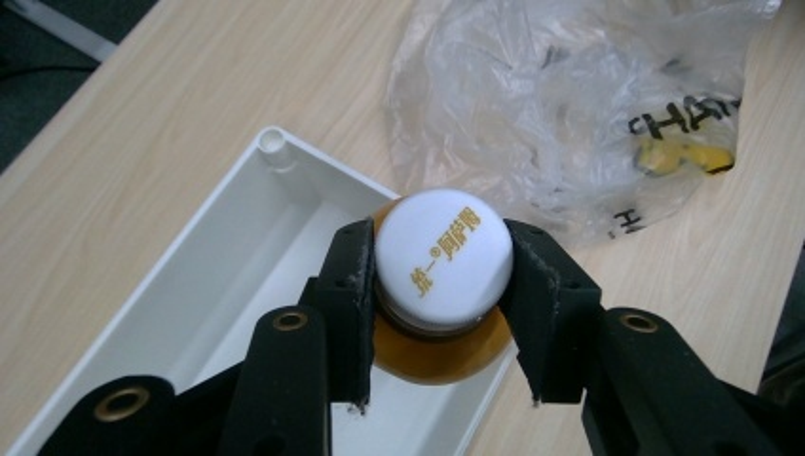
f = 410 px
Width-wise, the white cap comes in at 30 mm.
